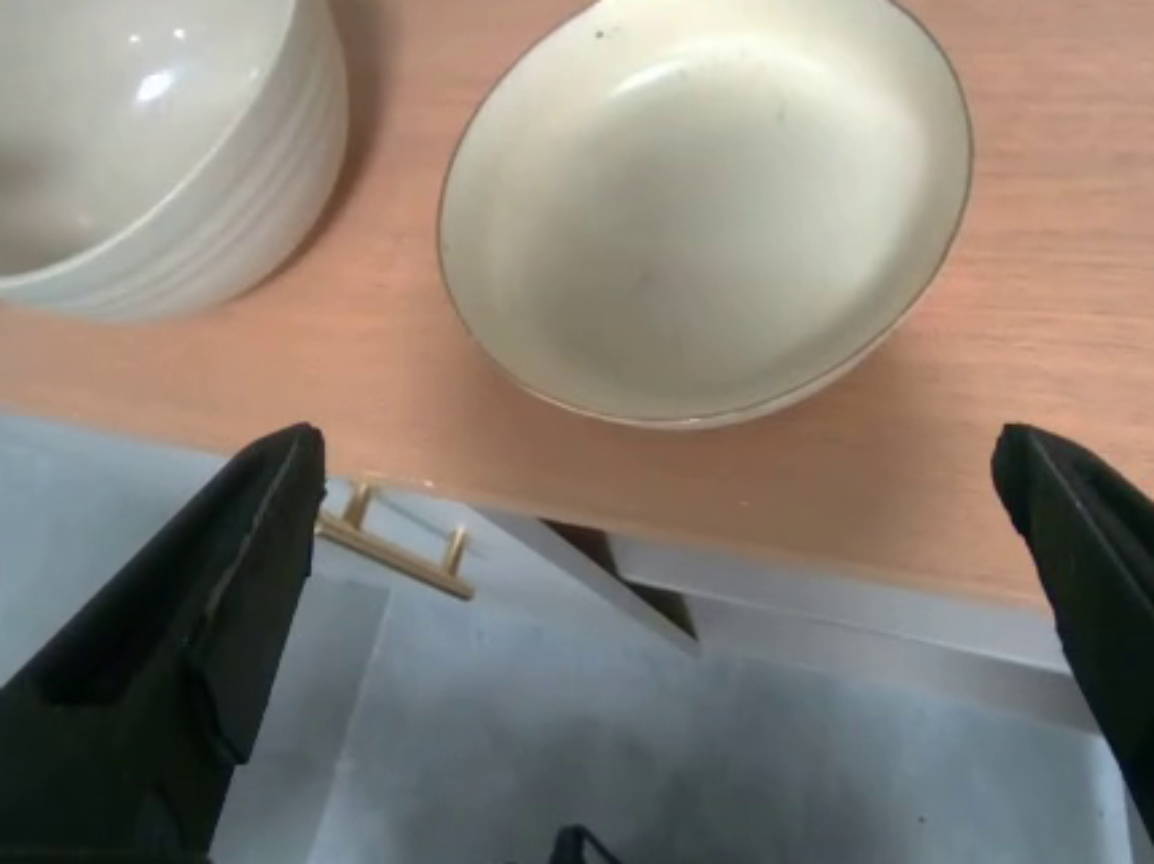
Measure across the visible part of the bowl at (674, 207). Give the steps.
Physical span ≈ 14.7 cm
Endpoints: (441, 207), (962, 207)
Span in pixels = 962 - 441 = 521 px
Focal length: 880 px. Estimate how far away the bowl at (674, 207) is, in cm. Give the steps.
Depth = focal length × physical span / span in pixels = 880 × 14.7 / 521 = 24.8 cm
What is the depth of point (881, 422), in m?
0.232
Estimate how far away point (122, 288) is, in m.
0.247
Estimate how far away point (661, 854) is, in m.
0.910
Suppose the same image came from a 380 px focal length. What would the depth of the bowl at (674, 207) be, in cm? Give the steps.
Depth = focal length × physical span / span in pixels = 380 × 14.7 / 521 = 10.7 cm
